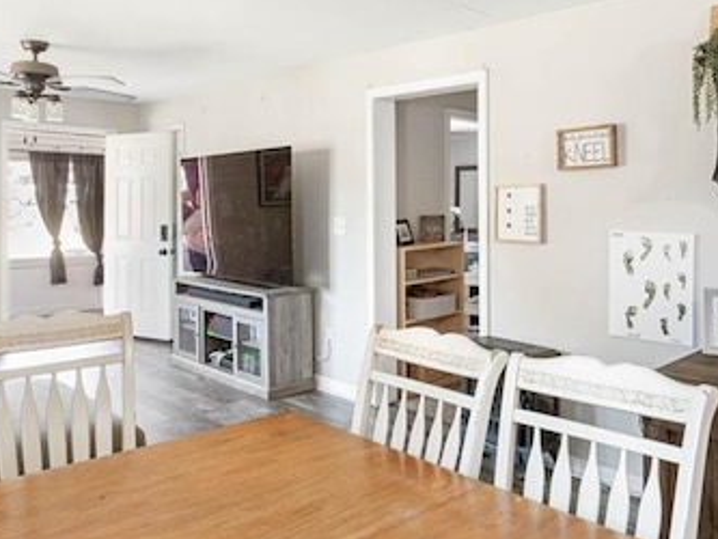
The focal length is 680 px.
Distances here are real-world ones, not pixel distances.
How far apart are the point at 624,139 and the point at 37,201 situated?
725 centimetres

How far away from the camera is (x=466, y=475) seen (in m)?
1.58

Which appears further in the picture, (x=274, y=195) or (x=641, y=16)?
(x=274, y=195)

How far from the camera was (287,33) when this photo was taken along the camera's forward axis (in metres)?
3.89

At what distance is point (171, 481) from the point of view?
1596 millimetres

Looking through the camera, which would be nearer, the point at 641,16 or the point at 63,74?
the point at 641,16

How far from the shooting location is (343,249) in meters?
4.74

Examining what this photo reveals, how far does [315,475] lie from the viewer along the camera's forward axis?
1.58 meters

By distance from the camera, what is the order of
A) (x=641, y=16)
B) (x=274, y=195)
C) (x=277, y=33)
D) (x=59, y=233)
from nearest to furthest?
(x=641, y=16) < (x=277, y=33) < (x=274, y=195) < (x=59, y=233)

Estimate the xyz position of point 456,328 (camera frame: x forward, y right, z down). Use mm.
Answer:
(5208, 756, 442)

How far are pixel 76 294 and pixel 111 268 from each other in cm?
200

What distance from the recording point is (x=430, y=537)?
4.18 feet

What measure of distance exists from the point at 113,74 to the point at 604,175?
12.6 feet

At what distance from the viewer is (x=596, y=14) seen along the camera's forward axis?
3.11 m

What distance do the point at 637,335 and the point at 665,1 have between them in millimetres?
1522

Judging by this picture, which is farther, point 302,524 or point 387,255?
point 387,255

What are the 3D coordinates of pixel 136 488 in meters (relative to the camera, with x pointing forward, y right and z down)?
(1.57, -0.47, 0.47)

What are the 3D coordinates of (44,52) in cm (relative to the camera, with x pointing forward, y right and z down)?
(433, -195, -137)

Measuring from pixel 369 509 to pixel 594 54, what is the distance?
2.57 metres

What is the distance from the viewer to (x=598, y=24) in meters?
3.11

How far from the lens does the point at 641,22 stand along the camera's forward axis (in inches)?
116

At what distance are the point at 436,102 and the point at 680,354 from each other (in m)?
2.98

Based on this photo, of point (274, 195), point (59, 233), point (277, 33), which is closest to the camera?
point (277, 33)
